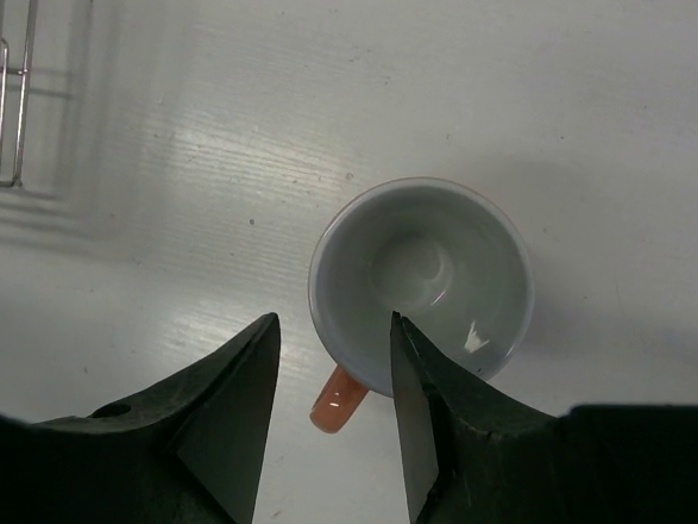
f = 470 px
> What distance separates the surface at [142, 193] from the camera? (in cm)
I'd say 28.3 centimetres.
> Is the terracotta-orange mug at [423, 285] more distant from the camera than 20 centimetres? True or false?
True
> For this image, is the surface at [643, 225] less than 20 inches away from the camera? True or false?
True
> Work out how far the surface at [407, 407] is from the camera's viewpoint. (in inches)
Maybe 4.2 inches.
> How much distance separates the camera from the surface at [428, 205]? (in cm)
Estimated at 18.6 centimetres.
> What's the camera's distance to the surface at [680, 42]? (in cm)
Looks like 25.4 centimetres.
